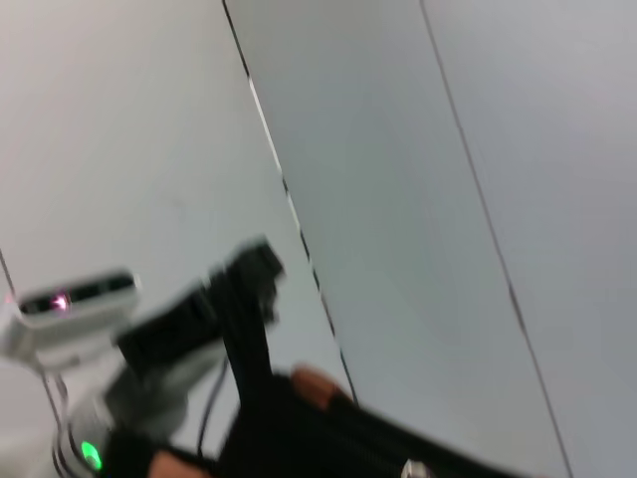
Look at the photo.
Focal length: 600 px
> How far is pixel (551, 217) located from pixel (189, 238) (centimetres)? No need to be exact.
54 cm
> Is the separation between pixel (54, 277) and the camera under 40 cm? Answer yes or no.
No
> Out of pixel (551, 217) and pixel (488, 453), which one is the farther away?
Pixel (488, 453)
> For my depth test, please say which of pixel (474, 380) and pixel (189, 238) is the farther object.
Pixel (189, 238)
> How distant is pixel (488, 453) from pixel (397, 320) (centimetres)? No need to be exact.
21 cm
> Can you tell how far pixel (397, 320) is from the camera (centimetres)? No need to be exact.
85 cm
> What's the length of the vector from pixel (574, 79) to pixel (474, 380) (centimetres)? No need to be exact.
39 cm
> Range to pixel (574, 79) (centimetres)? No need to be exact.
54 cm
